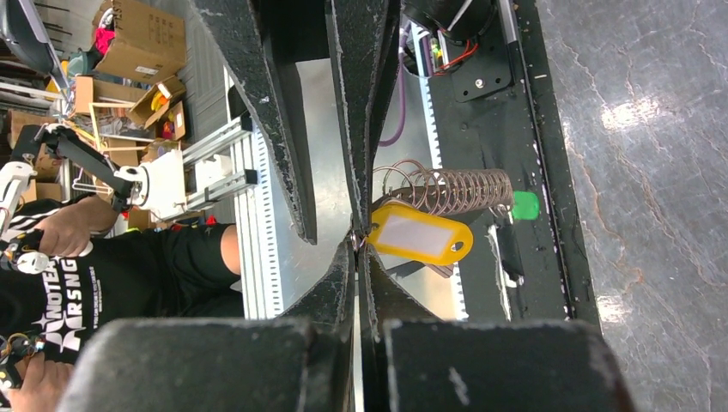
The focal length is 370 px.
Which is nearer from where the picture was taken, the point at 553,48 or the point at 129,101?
the point at 553,48

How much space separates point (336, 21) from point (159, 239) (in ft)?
3.725

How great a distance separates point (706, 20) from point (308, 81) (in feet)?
1.662

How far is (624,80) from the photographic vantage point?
1.168 ft

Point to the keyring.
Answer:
[419, 233]

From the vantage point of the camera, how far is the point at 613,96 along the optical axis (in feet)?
1.186

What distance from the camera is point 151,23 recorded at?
8.309 feet

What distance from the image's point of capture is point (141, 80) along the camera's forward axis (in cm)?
273.7

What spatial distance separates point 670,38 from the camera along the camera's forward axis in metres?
0.335

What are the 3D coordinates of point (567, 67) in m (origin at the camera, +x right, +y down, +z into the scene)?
(0.216, -0.147, 0.388)

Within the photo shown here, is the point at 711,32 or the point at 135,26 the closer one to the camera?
the point at 711,32

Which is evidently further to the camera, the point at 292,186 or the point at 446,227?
the point at 446,227

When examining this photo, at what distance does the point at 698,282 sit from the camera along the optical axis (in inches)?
12.63

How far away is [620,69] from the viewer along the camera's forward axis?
0.359 meters

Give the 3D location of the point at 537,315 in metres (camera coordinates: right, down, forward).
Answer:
(0.191, 0.119, 0.401)

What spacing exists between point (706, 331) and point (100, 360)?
0.440 meters

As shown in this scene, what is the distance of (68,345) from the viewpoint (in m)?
0.815

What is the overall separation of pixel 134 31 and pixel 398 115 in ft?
8.755
